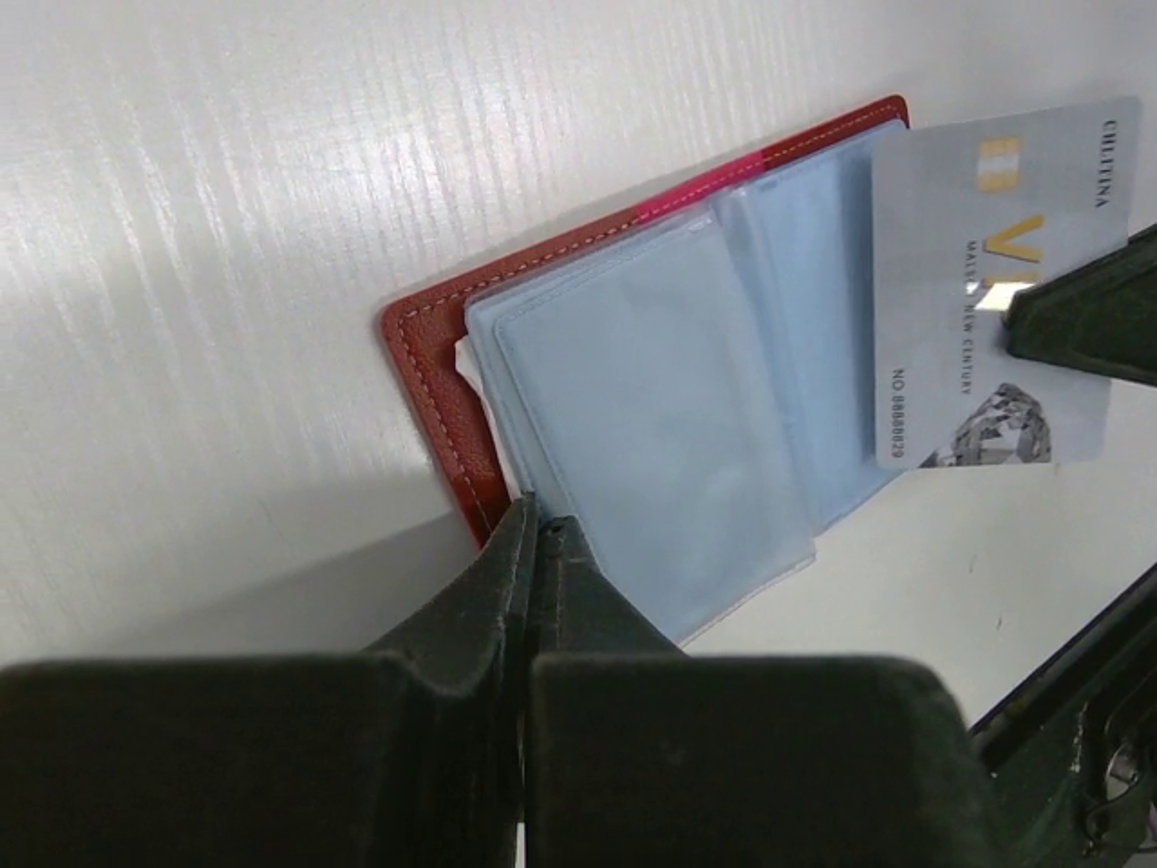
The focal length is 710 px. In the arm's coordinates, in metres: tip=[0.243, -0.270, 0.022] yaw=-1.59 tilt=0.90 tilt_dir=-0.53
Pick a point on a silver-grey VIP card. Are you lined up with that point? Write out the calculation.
Silver-grey VIP card: at (995, 207)
Going straight down, the gripper lands at: (533, 523)
Gap right in the picture ≈ 0.100 m
Gap up in the picture ≈ 0.071 m
Picture right, in the arm's axes = (cos(yaw), sin(yaw)) = (cos(-1.59), sin(-1.59)) = (-0.019, -1.000)
Picture up, in the arm's axes = (-sin(yaw), cos(yaw)) = (1.000, -0.019)
Move = gap right × picture right + gap up × picture up = 0.100 × (-0.019, -1.000) + 0.071 × (1.000, -0.019) = (0.069, -0.101) m
Target = tip + move = (0.243, -0.270) + (0.069, -0.101) = (0.312, -0.371) m
Length of the move = √(0.069² + (-0.101)²) = 0.122 m
Lined up (within 0.02 m)? 0.122 ≥ 0.02, so no
